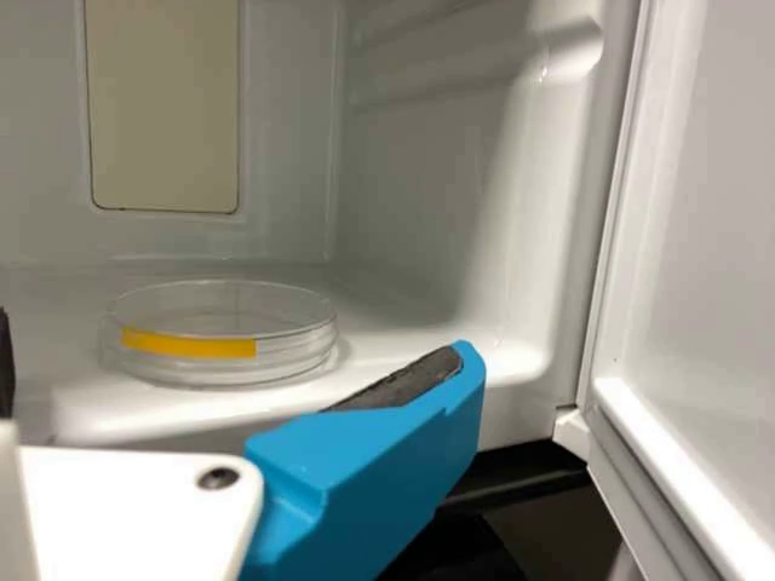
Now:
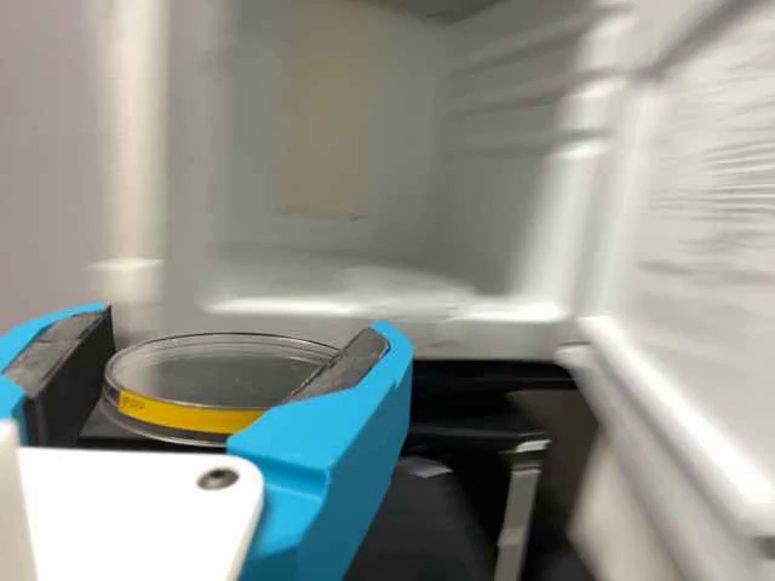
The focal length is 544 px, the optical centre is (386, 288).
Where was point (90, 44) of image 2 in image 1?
out of view
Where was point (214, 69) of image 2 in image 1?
out of view
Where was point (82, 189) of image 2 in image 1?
out of view
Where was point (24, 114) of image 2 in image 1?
out of view
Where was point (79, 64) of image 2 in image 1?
out of view
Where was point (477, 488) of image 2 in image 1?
out of view
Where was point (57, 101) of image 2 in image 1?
out of view
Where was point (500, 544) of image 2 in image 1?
out of view
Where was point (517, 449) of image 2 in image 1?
out of view
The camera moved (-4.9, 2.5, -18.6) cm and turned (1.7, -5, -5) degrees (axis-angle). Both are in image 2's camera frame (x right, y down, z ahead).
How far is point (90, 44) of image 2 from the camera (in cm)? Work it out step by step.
Same point in image 1: out of view, so can't triangulate
Depth ≈ 30.6 cm
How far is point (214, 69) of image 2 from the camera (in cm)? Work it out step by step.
Same point in image 1: out of view, so can't triangulate
Depth ≈ 31.0 cm
